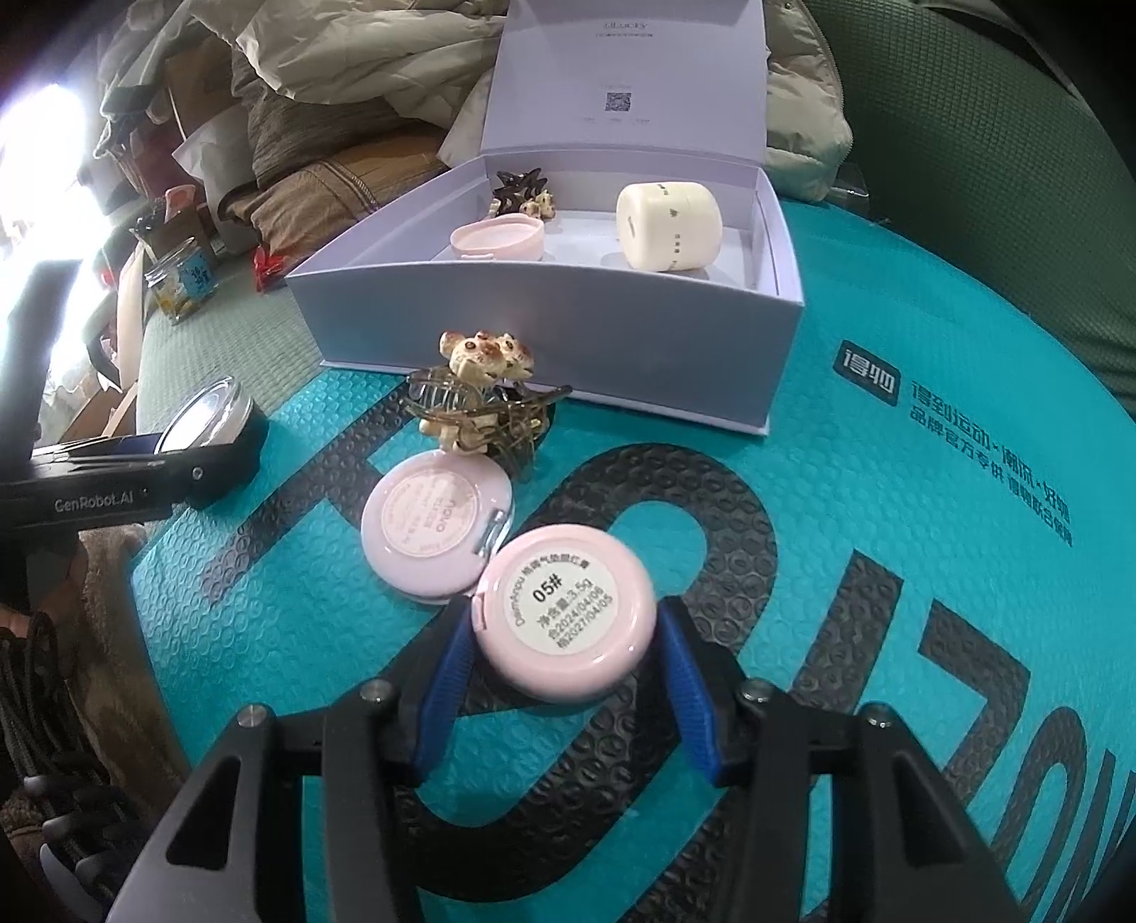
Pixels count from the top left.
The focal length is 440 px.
Can you tell whether the pink compact at (566, 601) is broader than 10 cm? True or false? -> False.
What's nearer the camera in this picture, the cream cylinder or the lilac box? -> The lilac box.
Measure the pink compact at (566, 601) to the cream cylinder at (668, 226), straight line. -> 18.5 cm.
What's the z-distance of the pink compact at (566, 601) from the camera? -> 10.8 cm.
